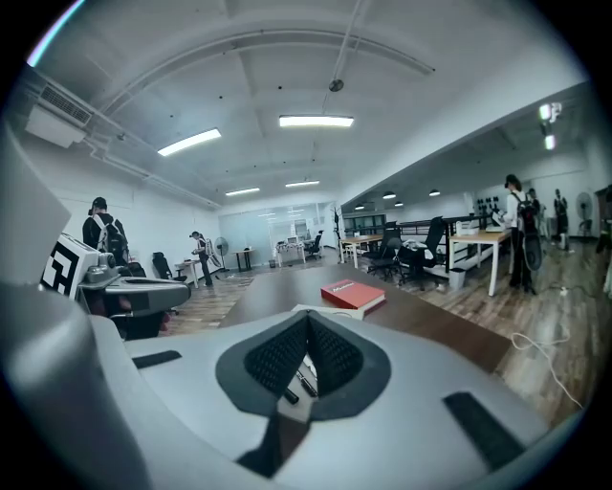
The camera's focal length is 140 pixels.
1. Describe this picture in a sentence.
A fisheye view from a gripper shows a large office-like room with desks, black chairs, a wood-look floor and several people standing around.
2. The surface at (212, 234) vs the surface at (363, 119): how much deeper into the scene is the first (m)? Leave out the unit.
2.56
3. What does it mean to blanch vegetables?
Boil them briefly, then cool them in ice water
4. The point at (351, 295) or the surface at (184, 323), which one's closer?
point at (351, 295)
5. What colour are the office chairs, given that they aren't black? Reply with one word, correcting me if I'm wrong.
Black
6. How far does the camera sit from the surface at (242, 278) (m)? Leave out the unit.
3.84
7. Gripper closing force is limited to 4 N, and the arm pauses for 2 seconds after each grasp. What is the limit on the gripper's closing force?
4 N
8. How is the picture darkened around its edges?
The corners are black because of the round fisheye view.
